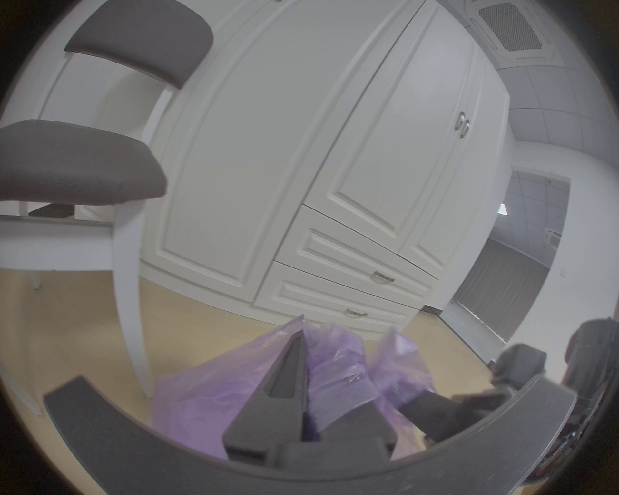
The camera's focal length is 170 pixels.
- Could you estimate how far the surface at [204, 224] is from the camera? Roughly is fine.
- Around 16 inches.
- Tell me if the surface at [419, 203] is farther away than the surface at [317, 99].
- Yes.
- I'm wondering how far the surface at [317, 99] is from the surface at [335, 206]. Roughly is fine.
- Around 12 inches.
- Looking at this photo, what's the depth of the surface at [335, 206]? Roughly is fine.
- Around 18 inches.
- Which is closer to the camera if you compare the surface at [449, 275] and the surface at [298, 100]?
- The surface at [298, 100].
